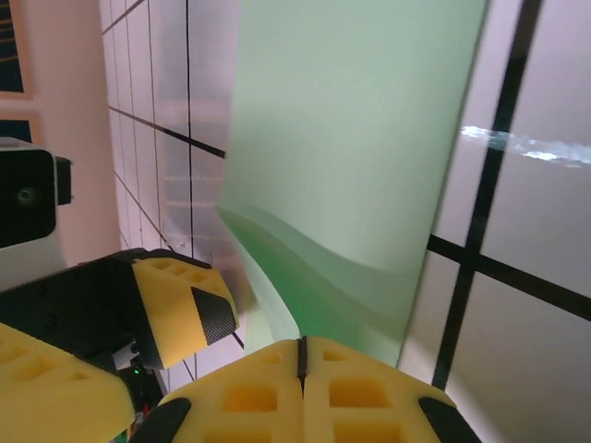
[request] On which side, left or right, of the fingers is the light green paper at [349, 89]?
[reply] right
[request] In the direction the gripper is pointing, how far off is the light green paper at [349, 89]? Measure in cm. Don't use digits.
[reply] four centimetres
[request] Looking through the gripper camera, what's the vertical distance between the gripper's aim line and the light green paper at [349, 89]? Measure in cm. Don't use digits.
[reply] up by six centimetres
